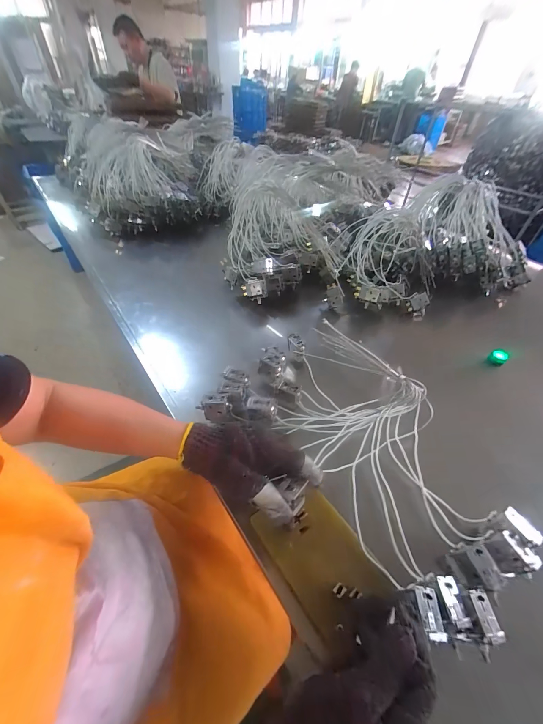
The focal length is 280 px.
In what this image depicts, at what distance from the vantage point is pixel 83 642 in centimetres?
23.6

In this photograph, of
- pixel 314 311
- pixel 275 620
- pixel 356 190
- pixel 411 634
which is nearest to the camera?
pixel 411 634

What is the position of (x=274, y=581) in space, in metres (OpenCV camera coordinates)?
(0.003, 0.256, 0.331)

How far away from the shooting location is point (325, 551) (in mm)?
341

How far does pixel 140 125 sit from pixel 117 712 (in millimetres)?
1587

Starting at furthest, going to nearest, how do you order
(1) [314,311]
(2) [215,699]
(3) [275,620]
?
1. (1) [314,311]
2. (3) [275,620]
3. (2) [215,699]

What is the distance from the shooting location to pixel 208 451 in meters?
0.293

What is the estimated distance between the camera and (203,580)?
461 millimetres

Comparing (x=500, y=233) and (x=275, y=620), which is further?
(x=500, y=233)

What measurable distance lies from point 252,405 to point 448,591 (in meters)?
0.304

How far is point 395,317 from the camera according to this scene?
0.750 m

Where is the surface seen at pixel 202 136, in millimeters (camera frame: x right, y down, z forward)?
(-337, -1108, 1396)

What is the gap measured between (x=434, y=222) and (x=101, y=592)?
1.057 metres

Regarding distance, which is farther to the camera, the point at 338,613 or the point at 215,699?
the point at 215,699

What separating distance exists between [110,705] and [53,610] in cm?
12.9

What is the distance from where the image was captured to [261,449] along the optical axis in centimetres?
30.8

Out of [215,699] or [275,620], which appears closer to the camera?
[215,699]

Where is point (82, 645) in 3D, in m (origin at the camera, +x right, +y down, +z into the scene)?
(-0.157, 0.235, 0.236)

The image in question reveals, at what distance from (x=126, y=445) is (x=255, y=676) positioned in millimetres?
382

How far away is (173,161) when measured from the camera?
1102 mm

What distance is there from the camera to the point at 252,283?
2.222 feet

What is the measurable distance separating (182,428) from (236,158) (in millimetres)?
1146

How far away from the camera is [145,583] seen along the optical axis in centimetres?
31.7
